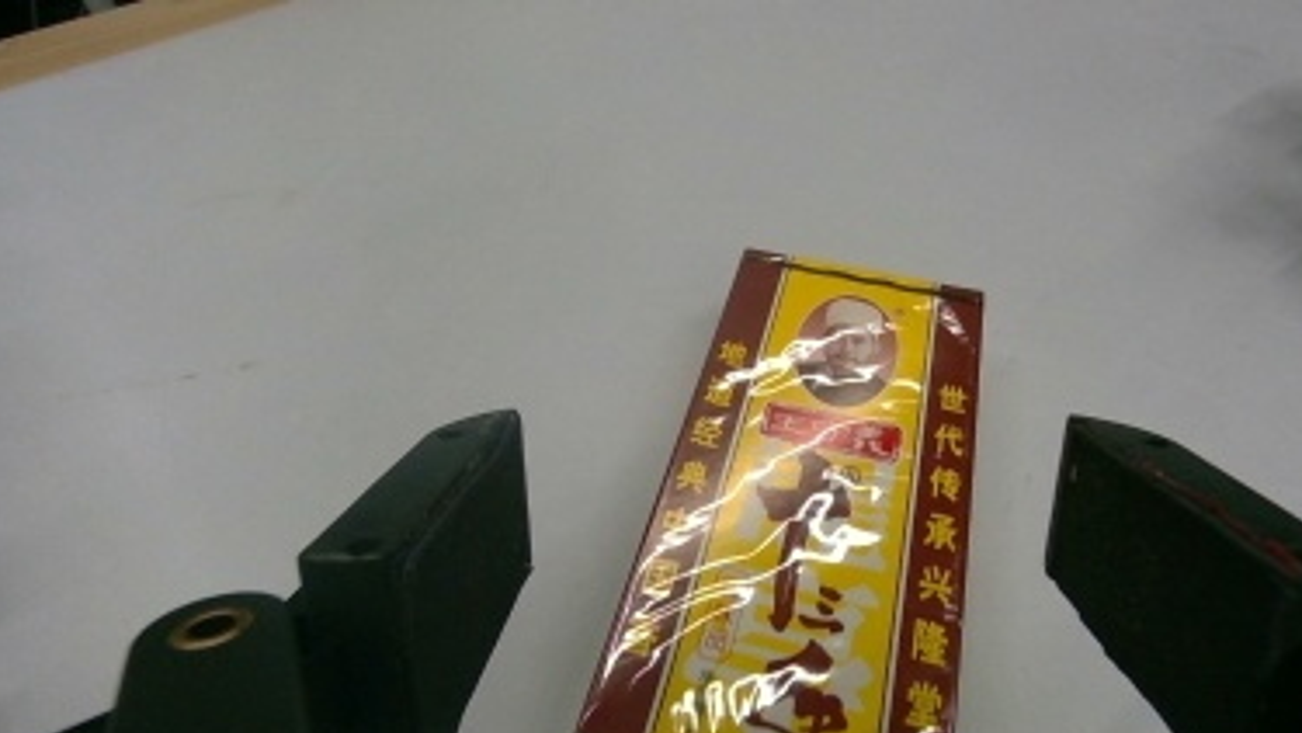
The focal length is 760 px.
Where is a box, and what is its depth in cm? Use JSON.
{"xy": [769, 710], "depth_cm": 12.0}
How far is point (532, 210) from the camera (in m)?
0.229
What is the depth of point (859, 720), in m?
0.119
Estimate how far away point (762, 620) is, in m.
0.129
